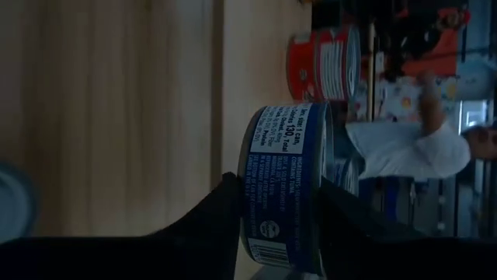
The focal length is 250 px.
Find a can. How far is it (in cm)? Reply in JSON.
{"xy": [323, 51], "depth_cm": 26.0}
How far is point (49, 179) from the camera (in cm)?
21.7
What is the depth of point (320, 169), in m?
0.091
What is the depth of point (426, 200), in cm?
379.4
